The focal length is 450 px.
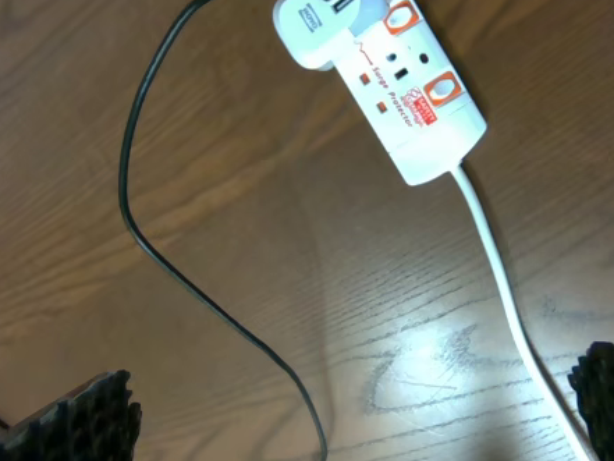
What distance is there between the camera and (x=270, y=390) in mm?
422

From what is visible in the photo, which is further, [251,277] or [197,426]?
[197,426]

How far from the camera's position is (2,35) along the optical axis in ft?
1.399

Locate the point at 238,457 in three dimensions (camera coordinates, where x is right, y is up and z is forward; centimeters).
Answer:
(-6.8, -22.7, 45.5)

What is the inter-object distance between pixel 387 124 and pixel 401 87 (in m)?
0.026

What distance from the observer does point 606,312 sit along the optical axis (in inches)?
12.03

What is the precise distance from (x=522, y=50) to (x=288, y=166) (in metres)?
0.187

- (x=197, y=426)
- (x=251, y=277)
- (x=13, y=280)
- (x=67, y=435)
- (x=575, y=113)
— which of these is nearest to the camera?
(x=67, y=435)

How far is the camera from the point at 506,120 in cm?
30.1

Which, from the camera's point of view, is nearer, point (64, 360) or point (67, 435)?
point (67, 435)

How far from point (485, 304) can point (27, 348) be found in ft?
1.602

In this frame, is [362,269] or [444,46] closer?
[444,46]

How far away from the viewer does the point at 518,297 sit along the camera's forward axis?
32.3 cm

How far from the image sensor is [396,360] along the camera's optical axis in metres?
0.371

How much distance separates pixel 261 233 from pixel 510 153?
0.205 meters

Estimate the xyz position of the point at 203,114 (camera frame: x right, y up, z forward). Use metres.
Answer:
(-0.084, 0.095, 0.378)

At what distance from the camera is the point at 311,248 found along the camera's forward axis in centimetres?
37.4

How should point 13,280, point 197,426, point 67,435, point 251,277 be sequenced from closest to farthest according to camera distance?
point 67,435
point 251,277
point 197,426
point 13,280

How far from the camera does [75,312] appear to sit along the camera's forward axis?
0.481 meters

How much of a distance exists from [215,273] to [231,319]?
45mm

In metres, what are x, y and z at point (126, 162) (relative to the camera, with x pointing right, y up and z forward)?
(-0.160, 0.060, 0.410)

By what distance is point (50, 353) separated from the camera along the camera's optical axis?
20.02 inches

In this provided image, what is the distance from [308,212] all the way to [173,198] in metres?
0.127
